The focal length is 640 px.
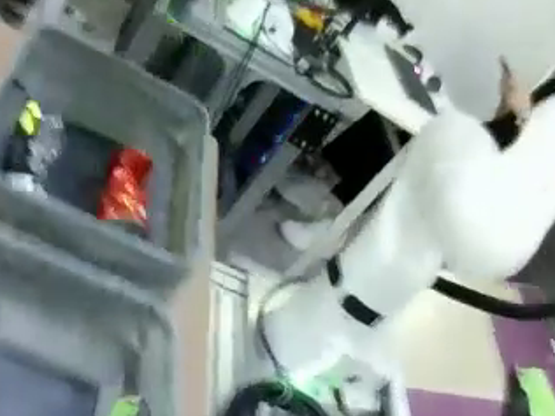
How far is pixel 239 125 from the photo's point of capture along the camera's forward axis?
2126 millimetres

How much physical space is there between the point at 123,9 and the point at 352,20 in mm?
785

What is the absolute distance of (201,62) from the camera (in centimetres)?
205.6

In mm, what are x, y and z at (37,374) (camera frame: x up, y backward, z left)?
(-125, -439, 177)

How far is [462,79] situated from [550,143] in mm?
3046

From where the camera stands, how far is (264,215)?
2.58 meters

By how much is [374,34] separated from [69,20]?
125.6cm

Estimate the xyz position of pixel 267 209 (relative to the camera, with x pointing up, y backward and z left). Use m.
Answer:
(-0.007, -2.622, 0.039)

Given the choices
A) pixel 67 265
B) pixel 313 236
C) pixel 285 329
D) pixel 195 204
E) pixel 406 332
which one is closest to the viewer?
pixel 67 265

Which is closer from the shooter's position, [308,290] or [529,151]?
[529,151]

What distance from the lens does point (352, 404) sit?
85.3 centimetres

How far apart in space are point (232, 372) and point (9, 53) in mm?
492

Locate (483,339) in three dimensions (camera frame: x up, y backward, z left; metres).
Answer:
(-0.226, -1.058, -0.364)

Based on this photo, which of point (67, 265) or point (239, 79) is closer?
point (67, 265)

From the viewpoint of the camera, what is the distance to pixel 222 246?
7.135 feet

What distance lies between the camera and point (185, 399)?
534 mm

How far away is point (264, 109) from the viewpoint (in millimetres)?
2078

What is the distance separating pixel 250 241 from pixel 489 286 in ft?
4.29

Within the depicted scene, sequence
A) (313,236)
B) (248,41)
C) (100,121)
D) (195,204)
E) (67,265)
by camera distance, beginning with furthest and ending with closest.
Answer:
(313,236) > (248,41) > (100,121) > (195,204) > (67,265)

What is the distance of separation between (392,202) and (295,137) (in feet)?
3.81

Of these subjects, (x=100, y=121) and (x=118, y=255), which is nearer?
(x=118, y=255)

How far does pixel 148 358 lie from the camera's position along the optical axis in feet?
1.48

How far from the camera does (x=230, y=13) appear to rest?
5.644ft
